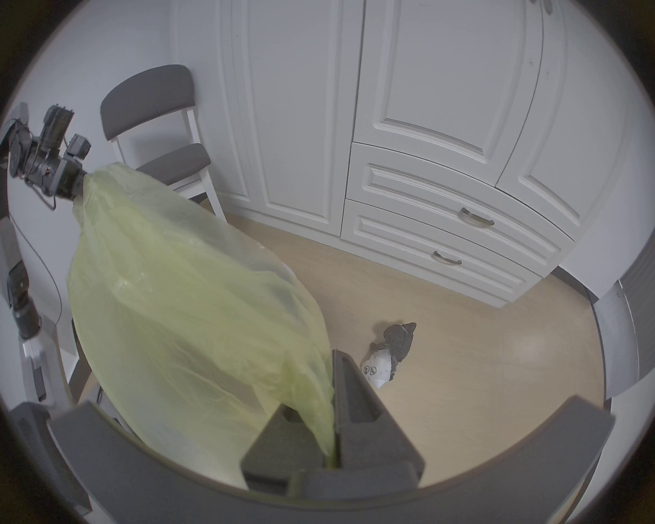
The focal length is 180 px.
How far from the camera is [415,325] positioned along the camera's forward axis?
0.483 metres

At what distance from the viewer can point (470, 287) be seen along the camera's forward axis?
1.936 feet

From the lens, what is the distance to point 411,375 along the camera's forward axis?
45.5cm

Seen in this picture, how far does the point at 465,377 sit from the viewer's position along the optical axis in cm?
43.6

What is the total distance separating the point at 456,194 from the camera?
1.281 feet

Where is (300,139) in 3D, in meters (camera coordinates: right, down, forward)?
(-0.081, -0.374, 0.463)

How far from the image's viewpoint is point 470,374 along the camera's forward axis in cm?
43.9

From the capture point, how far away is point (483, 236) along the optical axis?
0.427 metres

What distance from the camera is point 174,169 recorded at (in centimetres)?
33.6

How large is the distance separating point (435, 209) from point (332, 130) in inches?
14.49

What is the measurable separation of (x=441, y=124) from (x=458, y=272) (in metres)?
0.500

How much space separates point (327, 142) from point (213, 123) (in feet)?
1.620

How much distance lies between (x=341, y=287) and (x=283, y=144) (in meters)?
0.534

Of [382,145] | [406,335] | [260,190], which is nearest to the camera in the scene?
[382,145]

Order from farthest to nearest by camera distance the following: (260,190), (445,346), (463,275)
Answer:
(260,190) > (463,275) > (445,346)

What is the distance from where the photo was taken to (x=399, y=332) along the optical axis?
450 millimetres

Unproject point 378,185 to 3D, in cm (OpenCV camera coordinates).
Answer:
(15.0, -22.6, 48.1)

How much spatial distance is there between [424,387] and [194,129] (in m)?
1.243

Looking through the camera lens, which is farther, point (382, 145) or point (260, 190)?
point (260, 190)

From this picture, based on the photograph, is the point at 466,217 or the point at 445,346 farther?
the point at 445,346

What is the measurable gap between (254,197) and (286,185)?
208 millimetres

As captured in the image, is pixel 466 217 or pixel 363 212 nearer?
pixel 466 217

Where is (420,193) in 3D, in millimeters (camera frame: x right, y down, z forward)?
(260, -194, 437)
